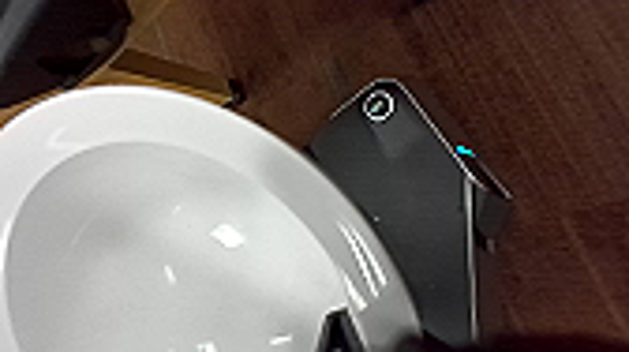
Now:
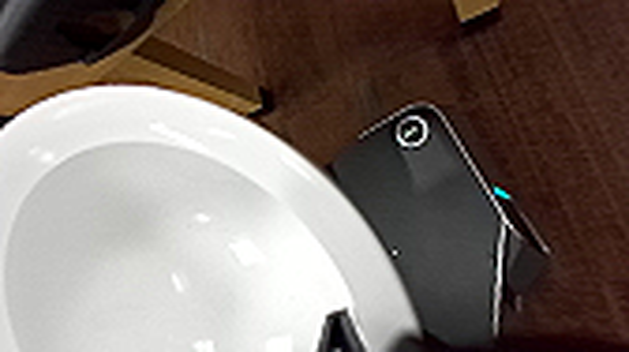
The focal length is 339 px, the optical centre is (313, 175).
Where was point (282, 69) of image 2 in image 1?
[247, 57]
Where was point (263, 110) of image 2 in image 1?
[235, 101]
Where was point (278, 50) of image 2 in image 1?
[240, 39]
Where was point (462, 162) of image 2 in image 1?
[425, 128]
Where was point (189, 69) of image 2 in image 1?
[155, 72]
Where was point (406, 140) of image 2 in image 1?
[373, 114]
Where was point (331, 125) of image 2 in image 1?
[303, 107]
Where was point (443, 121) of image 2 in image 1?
[406, 93]
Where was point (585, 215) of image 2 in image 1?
[541, 158]
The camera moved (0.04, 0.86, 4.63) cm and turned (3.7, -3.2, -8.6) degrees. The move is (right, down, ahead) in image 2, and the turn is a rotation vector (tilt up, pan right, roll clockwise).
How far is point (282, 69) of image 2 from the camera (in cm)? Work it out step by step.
Same point in image 1: (247, 57)
Lens distortion: small
Without the rotation = (247, 57) rotated by (-3.7, 3.2, 8.6) degrees = (284, 75)
Disparity in y = 75 - 69 = 6 px, too small to triangulate
Depth by eye ≈ 114.2 cm
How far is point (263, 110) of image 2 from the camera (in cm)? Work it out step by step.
Same point in image 1: (235, 101)
Lens distortion: small
Without the rotation = (235, 101) rotated by (-3.7, 3.2, 8.6) degrees = (265, 115)
Disparity in y = 115 - 110 = 5 px, too small to triangulate
Depth by eye ≈ 117.8 cm
